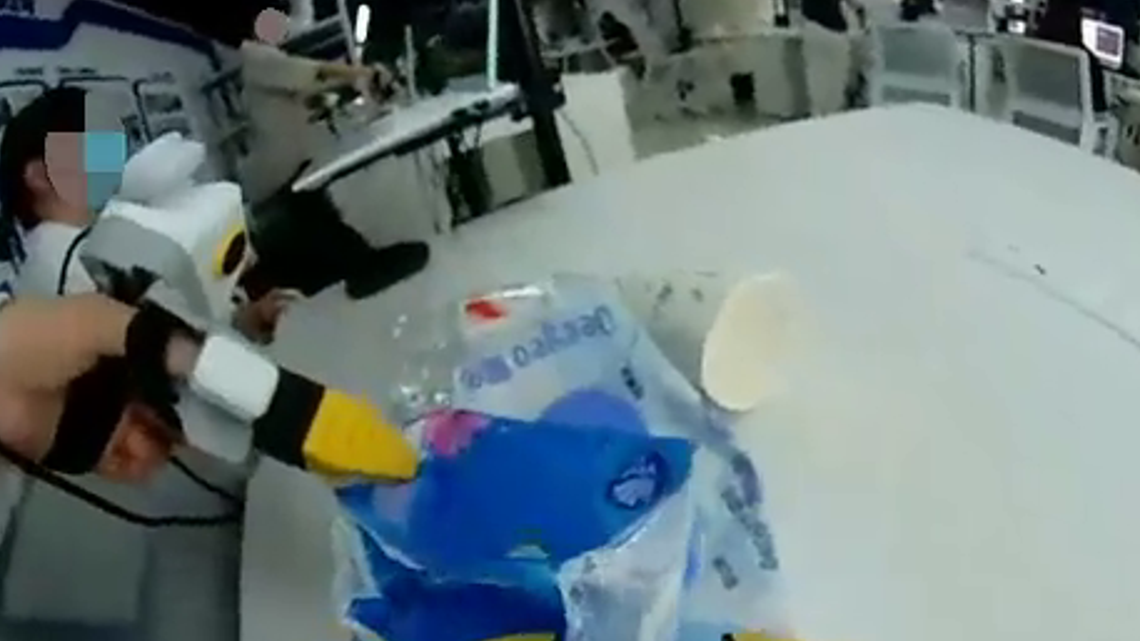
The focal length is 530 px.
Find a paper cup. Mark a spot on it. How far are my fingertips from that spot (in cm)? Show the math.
Where the fingertips would meet: pixel (674, 614), depth ≈ 12.8 cm
Paper cup: pixel (727, 327), depth ≈ 23.4 cm
Forward = object depth - fingertip depth = 23.4 - 12.8 = 10.6 cm
Right of the fingertips ≈ 3.2 cm
Down from the fingertips ≈ -8.7 cm
Total distance = sqrt(forward^2 + right^2 + down^2) = sqrt(10.6^2 + 3.2^2 + (-8.7)^2) = 14.1 cm
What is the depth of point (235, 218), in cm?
17.6
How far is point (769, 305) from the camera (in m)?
0.248
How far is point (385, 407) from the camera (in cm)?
33.1
